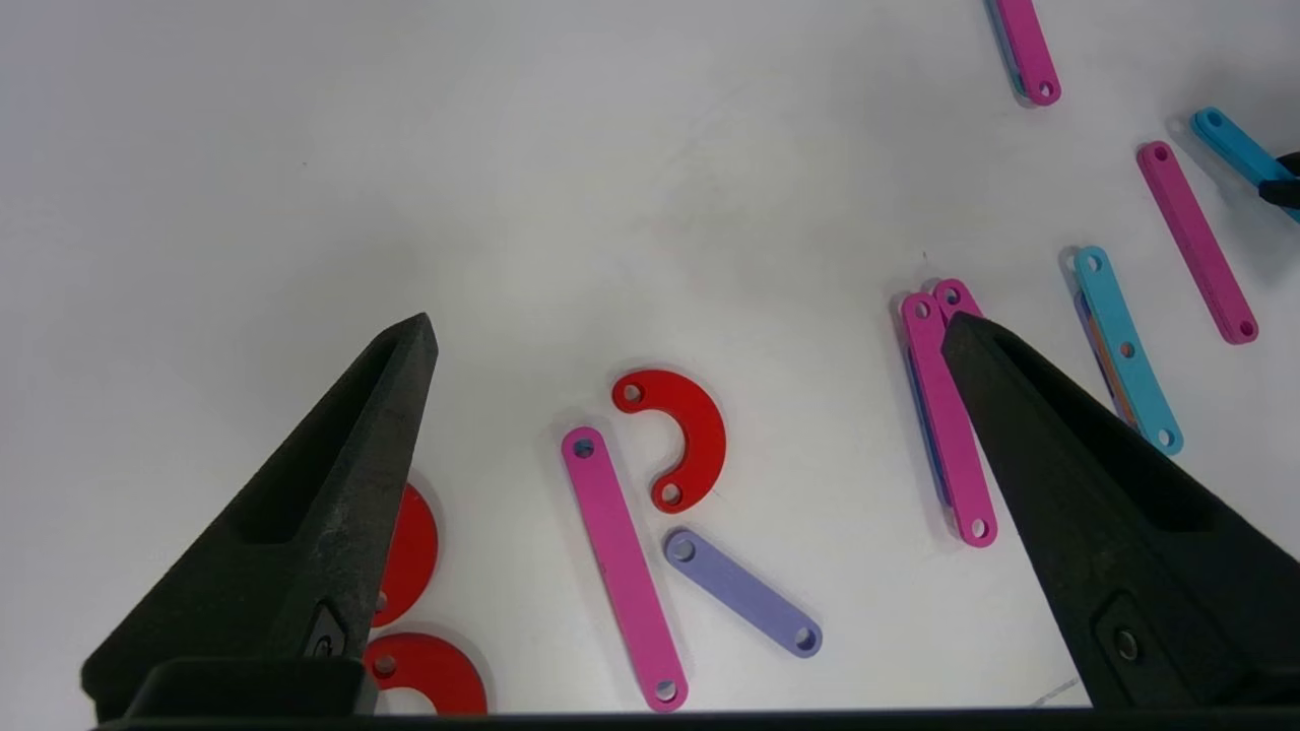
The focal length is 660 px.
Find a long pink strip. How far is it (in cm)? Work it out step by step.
Location: (922, 318)
Edge pixels: (914, 295), (981, 546)
Size in pixels = √((981 − 914)² + (546 − 295)²) = 260 px
Physical size ≈ 12.9 cm
Depth = focal length × physical size / size in pixels = 660 × 12.9 / 260 = 32.7 cm
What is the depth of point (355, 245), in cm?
30.5
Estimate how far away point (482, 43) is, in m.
0.332
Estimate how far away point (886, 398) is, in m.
0.335
